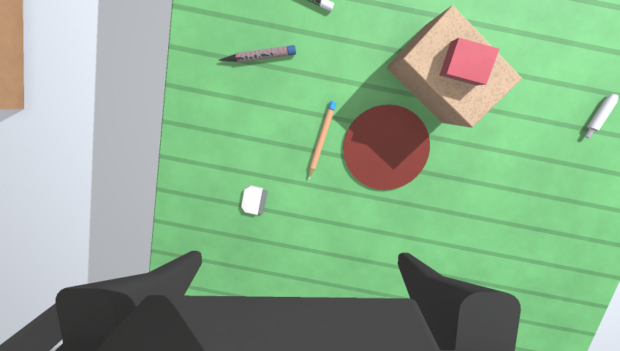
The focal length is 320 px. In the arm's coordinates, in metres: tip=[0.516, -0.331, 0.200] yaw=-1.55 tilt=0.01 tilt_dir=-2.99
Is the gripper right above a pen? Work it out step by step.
Pen: at (322, 137)
Spot straight below the gripper: (312, 152)
Gap right in the image ≈ 0.011 m
Gap up in the image ≈ 0.020 m
Image right, in the arm's axes = (cos(yaw), sin(yaw)) = (cos(-1.55), sin(-1.55)) = (0.021, -1.000)
Image up, in the arm's axes = (-sin(yaw), cos(yaw)) = (1.000, 0.021)
Move = gap right × image right + gap up × image up = 0.011 × (0.021, -1.000) + 0.020 × (1.000, 0.021) = (0.020, -0.011) m
Goal = tip + move = (0.516, -0.331) + (0.020, -0.011) = (0.536, -0.342) m
Distance to move = √(0.020² + (-0.011)²) = 0.023 m
Lined up (within 0.02 m)? 0.023 ≥ 0.02, so no
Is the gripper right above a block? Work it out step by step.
Block: at (469, 61)
Spot straight below the gripper: (312, 152)
Gap right in the image ≈ 0.136 m
Gap up in the image ≈ 0.093 m
Image right, in the arm's axes = (cos(yaw), sin(yaw)) = (cos(-1.55), sin(-1.55)) = (0.021, -1.000)
Image up, in the arm's axes = (-sin(yaw), cos(yaw)) = (1.000, 0.021)
Move = gap right × image right + gap up × image up = 0.136 × (0.021, -1.000) + 0.093 × (1.000, 0.021) = (0.096, -0.134) m
Goal = tip + move = (0.516, -0.331) + (0.096, -0.134) = (0.612, -0.465) m
Distance to move = √(0.096² + (-0.134)²) = 0.165 m
Lined up (within 0.02 m)? 0.165 ≥ 0.02, so no
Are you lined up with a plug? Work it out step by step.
Plug: at (254, 199)
Spot straight below the gripper: (312, 152)
Gap right in the image ≈ -0.074 m
Gap up in the image ≈ -0.059 m
Image right, in the arm's axes = (cos(yaw), sin(yaw)) = (cos(-1.55), sin(-1.55)) = (0.021, -1.000)
Image up, in the arm's axes = (-sin(yaw), cos(yaw)) = (1.000, 0.021)
Move = gap right × image right + gap up × image up = -0.074 × (0.021, -1.000) + (-0.059) × (1.000, 0.021) = (-0.061, 0.073) m
Goal = tip + move = (0.516, -0.331) + (-0.061, 0.073) = (0.455, -0.258) m
Distance to move = √((-0.061)² + 0.073²) = 0.095 m
Lined up (within 0.02 m)? 0.095 ≥ 0.02, so no
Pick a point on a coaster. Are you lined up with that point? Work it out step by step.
Coaster: at (386, 147)
Spot straight below the gripper: (312, 152)
Gap right in the image ≈ 0.088 m
Gap up in the image ≈ 0.007 m
Image right, in the arm's axes = (cos(yaw), sin(yaw)) = (cos(-1.55), sin(-1.55)) = (0.021, -1.000)
Image up, in the arm's axes = (-sin(yaw), cos(yaw)) = (1.000, 0.021)
Move = gap right × image right + gap up × image up = 0.088 × (0.021, -1.000) + 0.007 × (1.000, 0.021) = (0.009, -0.088) m
Goal = tip + move = (0.516, -0.331) + (0.009, -0.088) = (0.525, -0.419) m
Distance to move = √(0.009² + (-0.088)²) = 0.088 m
Lined up (within 0.02 m)? 0.088 ≥ 0.02, so no
